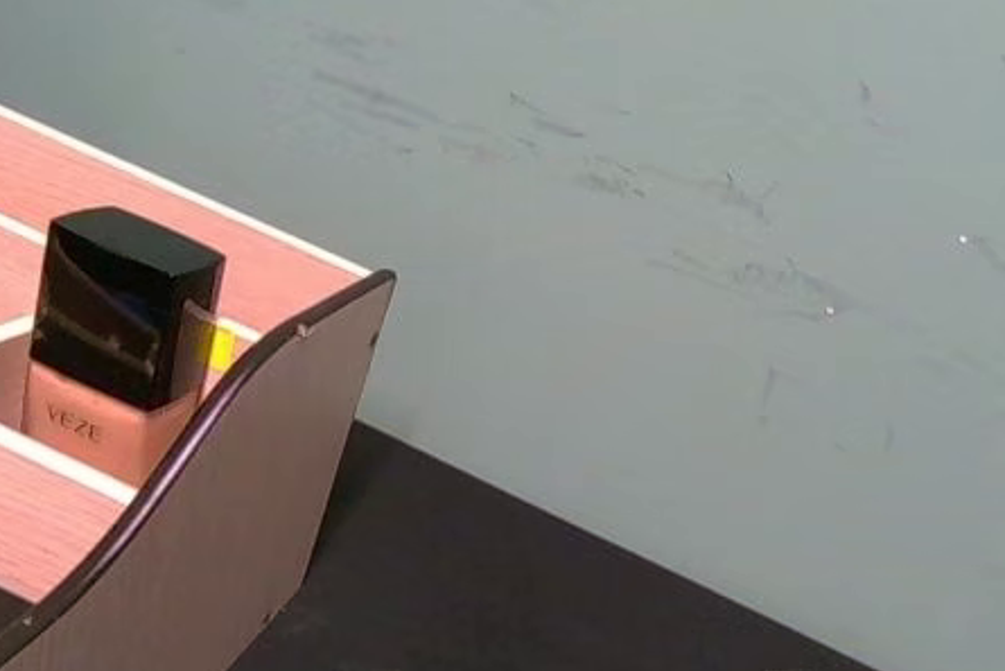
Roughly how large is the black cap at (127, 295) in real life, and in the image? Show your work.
Physical size ≈ 4.7 cm
Edge pixels: (111, 394), (141, 218)
Size in the image = √((141 − 111)² + (394 − 218)²) = 179 px
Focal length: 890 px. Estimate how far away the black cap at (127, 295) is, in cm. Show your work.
Distance = focal length × physical size ÷ size in the image = 890 × 4.7 ÷ 179 = 23.4 cm
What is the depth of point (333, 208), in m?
0.460
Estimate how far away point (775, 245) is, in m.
0.409
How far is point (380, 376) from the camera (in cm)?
48.9
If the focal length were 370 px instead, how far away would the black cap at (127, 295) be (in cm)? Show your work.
Distance = focal length × physical size ÷ size in the image = 370 × 4.7 ÷ 179 = 9.7 cm
